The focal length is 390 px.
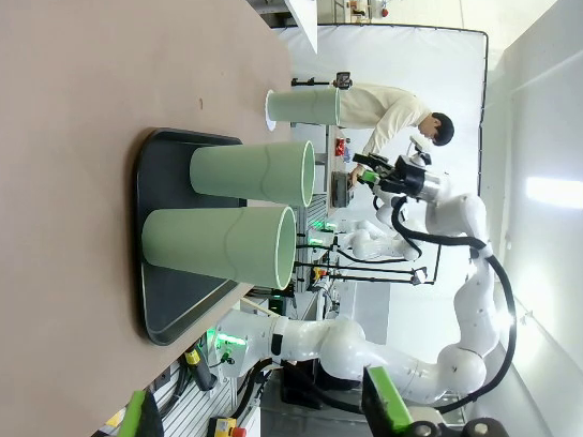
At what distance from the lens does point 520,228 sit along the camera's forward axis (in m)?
3.702

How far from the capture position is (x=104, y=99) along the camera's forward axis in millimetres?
313

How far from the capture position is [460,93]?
3.164m

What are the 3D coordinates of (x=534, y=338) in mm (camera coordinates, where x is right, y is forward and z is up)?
(2341, 3095, -1102)

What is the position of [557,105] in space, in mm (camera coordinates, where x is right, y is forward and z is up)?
(2519, 2967, 1090)

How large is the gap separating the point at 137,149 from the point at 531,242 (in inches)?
159.46

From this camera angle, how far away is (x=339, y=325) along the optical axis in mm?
882

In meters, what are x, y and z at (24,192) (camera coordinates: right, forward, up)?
(-0.187, 0.229, 0.021)

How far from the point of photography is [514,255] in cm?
376.6

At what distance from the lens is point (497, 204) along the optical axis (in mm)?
4135

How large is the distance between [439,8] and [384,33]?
4.435 ft

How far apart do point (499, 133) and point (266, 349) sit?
4.194 meters

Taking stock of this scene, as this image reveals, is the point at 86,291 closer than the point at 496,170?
Yes

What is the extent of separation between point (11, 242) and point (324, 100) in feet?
2.366

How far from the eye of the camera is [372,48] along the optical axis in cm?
319.7

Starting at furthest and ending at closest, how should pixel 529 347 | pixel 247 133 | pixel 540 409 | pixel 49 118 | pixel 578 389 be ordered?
1. pixel 529 347
2. pixel 540 409
3. pixel 578 389
4. pixel 247 133
5. pixel 49 118

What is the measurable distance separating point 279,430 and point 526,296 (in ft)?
9.073

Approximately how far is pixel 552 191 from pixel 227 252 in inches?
147.41

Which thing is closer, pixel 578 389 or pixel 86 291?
pixel 86 291

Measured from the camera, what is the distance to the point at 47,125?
9.66 inches

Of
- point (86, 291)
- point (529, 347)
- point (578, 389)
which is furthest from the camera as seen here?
point (529, 347)

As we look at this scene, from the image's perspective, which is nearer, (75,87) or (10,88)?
(10,88)

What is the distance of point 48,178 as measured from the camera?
25.3 cm
